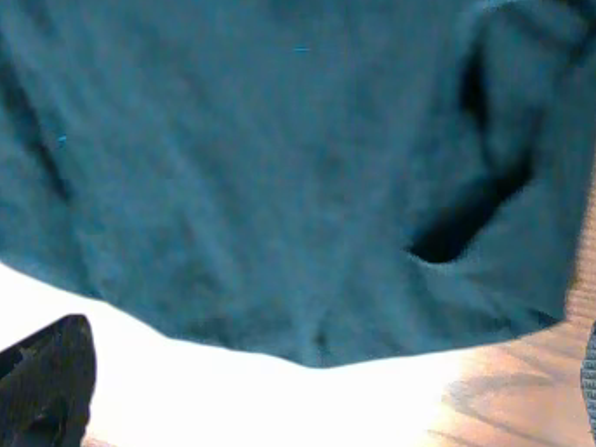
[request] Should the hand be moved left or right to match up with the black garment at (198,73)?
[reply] left
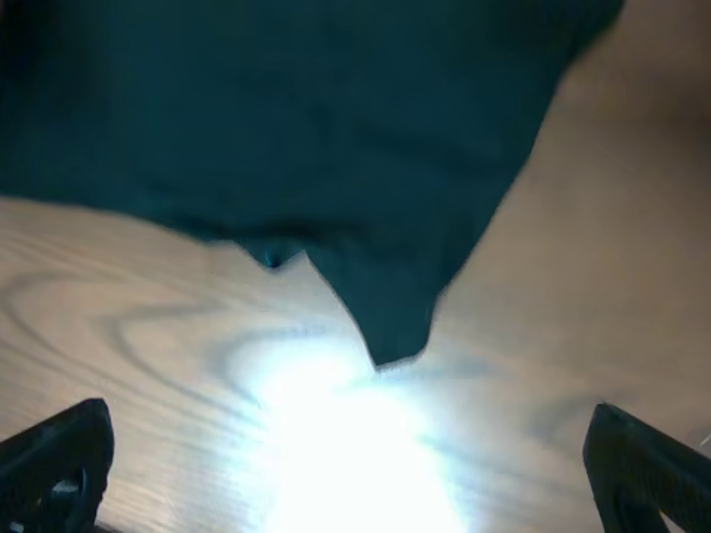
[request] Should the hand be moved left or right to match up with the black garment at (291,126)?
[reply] left
